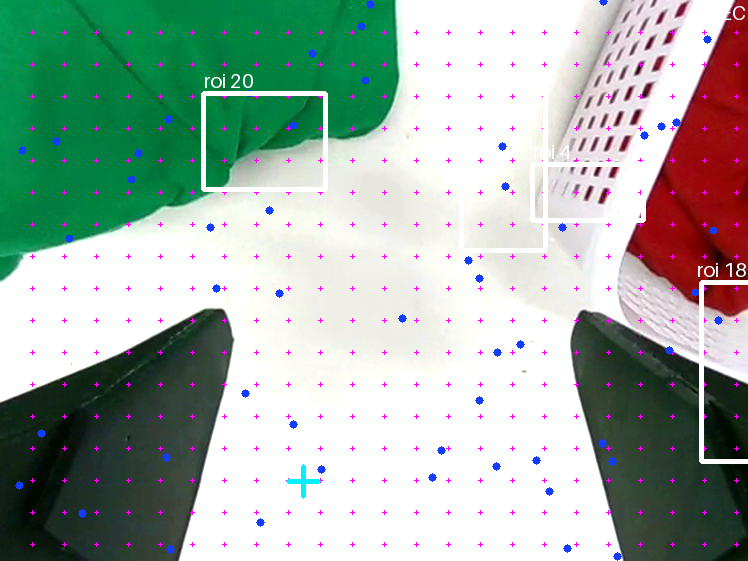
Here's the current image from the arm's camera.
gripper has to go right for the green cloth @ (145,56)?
no

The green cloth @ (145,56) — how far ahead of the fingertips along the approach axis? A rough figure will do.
68 millimeters

